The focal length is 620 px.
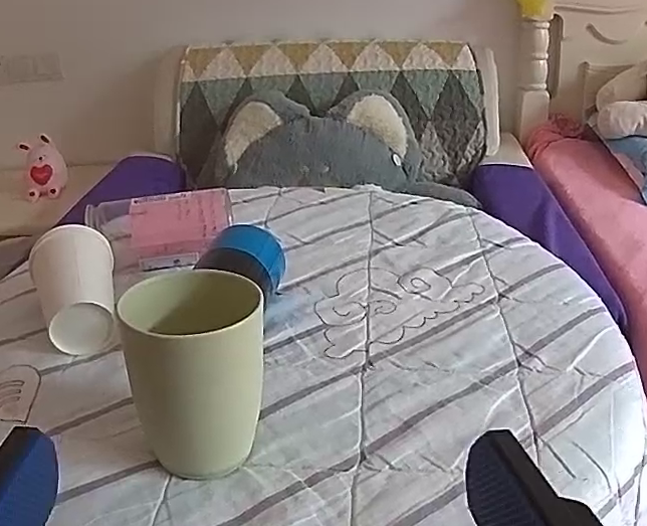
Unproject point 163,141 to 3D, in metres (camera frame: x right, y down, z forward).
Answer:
(-0.348, -0.268, 1.312)

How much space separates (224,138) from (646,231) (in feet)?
2.69

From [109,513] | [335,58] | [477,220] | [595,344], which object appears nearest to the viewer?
[109,513]

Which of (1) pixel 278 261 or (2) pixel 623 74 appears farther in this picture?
(2) pixel 623 74

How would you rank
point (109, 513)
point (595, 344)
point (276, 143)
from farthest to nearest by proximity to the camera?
point (276, 143), point (595, 344), point (109, 513)

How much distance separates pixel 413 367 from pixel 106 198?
84.5 centimetres

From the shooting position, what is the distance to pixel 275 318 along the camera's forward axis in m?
0.48

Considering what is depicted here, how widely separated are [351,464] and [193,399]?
0.10 meters

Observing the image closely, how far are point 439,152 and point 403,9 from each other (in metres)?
0.38

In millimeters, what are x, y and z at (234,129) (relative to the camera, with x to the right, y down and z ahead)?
(-176, -269, 1221)

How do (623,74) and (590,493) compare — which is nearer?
(590,493)

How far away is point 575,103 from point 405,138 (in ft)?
1.62

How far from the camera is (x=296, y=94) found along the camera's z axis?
1272mm

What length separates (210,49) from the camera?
134.1cm

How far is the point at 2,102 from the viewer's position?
152.4cm

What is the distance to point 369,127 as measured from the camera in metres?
1.18

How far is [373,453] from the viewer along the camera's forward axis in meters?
0.35

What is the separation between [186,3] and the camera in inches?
54.54

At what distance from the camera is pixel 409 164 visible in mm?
1201

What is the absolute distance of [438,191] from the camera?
3.721 feet

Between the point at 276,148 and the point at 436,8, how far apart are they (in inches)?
21.31

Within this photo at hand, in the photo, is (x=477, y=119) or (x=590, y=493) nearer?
(x=590, y=493)

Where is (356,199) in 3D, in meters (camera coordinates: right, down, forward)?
(0.037, -0.071, 0.695)
